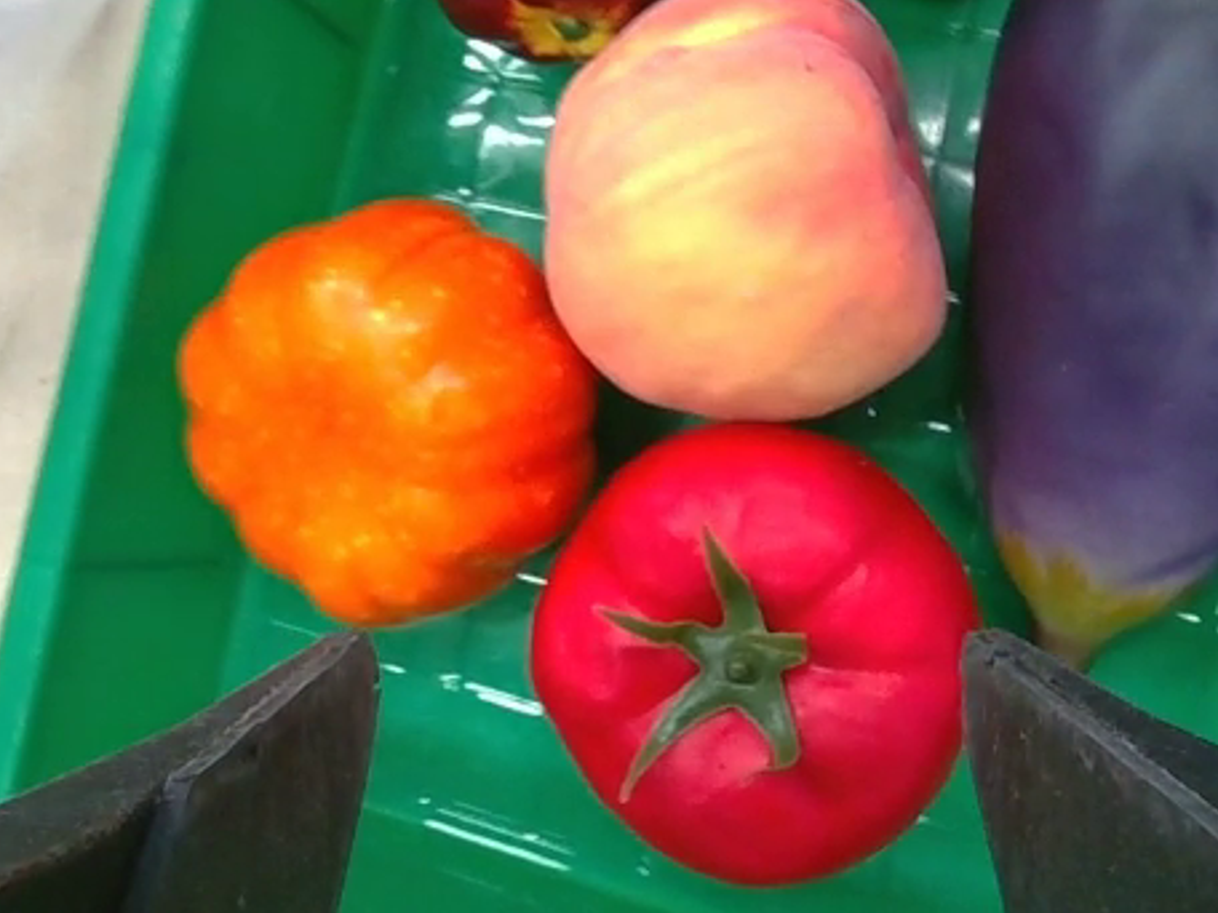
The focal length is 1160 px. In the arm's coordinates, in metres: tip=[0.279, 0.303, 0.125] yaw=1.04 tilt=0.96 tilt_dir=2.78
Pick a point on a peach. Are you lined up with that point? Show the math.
Peach: at (743, 265)
Spot straight below the gripper: (731, 676)
Gap right in the image ≈ 0.005 m
Gap up in the image ≈ 0.063 m
Image right, in the arm's axes = (cos(yaw), sin(yaw)) = (cos(1.04), sin(1.04)) = (0.506, 0.862)
Image up, in the arm's axes = (-sin(yaw), cos(yaw)) = (-0.862, 0.506)
Move = gap right × image right + gap up × image up = 0.005 × (0.506, 0.862) + 0.063 × (-0.862, 0.506) = (-0.052, 0.036) m
Target = tip + move = (0.279, 0.303) + (-0.052, 0.036) = (0.227, 0.339) m
Distance to move = √((-0.052)² + 0.036²) = 0.063 m
Lined up (within 0.02 m)? 0.063 ≥ 0.02, so no
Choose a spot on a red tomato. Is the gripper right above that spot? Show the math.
Red tomato: at (759, 599)
Spot straight below the gripper: (731, 676)
Gap right in the image ≈ 0.005 m
Gap up in the image ≈ 0.012 m
Image right, in the arm's axes = (cos(yaw), sin(yaw)) = (cos(1.04), sin(1.04)) = (0.506, 0.862)
Image up, in the arm's axes = (-sin(yaw), cos(yaw)) = (-0.862, 0.506)
Move = gap right × image right + gap up × image up = 0.005 × (0.506, 0.862) + 0.012 × (-0.862, 0.506) = (-0.008, 0.010) m
Target = tip + move = (0.279, 0.303) + (-0.008, 0.010) = (0.271, 0.313) m
Distance to move = √((-0.008)² + 0.010²) = 0.013 m
Lined up (within 0.02 m)? 0.013 < 0.02, so yes
